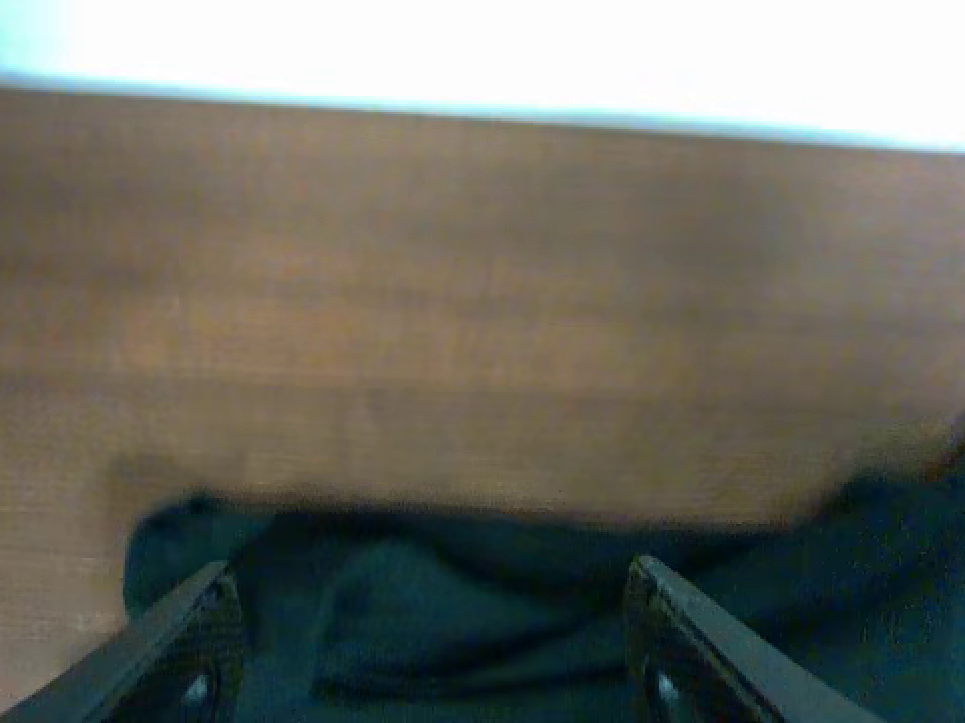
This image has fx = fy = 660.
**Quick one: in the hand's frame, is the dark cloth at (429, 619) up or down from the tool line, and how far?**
0.124 m down

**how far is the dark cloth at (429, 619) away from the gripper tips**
Around 0.164 m

